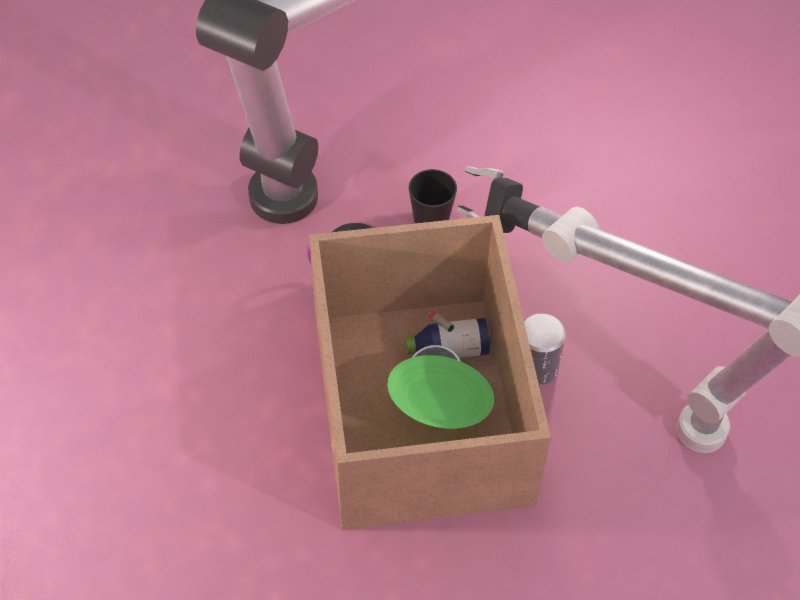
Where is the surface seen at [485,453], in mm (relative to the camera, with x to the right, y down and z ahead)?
(120, 216, 1818)

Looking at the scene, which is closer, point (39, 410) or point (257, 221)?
point (39, 410)

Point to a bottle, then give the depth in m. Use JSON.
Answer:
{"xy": [457, 340], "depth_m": 2.089}

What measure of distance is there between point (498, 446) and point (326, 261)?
1.440 ft

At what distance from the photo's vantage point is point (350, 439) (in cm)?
204.6

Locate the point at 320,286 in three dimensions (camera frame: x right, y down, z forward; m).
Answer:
(-0.120, -0.020, 1.949)

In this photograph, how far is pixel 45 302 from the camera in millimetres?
2194

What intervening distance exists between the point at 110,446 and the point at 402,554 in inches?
19.49

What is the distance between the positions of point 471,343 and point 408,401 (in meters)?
0.170

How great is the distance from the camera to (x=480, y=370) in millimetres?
2121

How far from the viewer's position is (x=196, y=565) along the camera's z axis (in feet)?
6.321

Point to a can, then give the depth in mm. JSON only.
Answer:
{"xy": [545, 344], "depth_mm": 2024}

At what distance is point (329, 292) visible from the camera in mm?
2116

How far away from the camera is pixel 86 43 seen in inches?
100.21

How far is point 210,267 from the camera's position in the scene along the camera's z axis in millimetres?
2239

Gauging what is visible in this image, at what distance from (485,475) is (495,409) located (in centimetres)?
22.1

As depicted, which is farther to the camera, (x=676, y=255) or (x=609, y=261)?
(x=676, y=255)

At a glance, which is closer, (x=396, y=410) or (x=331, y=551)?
(x=331, y=551)

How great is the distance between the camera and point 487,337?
6.868ft
